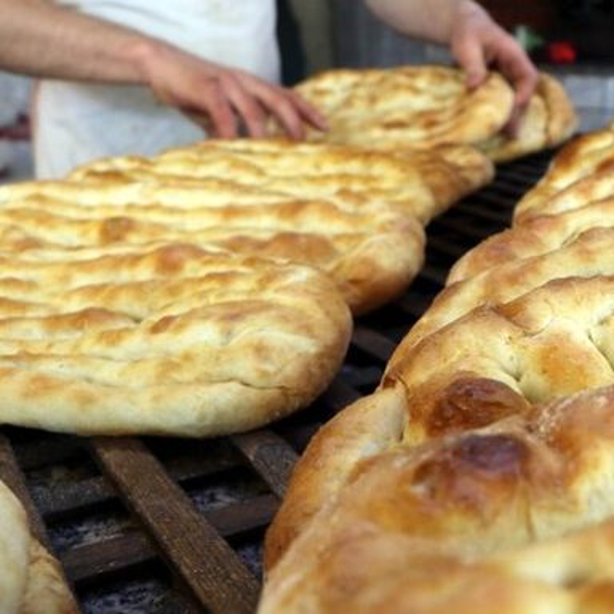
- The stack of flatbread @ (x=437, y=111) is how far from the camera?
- ~1.48 meters
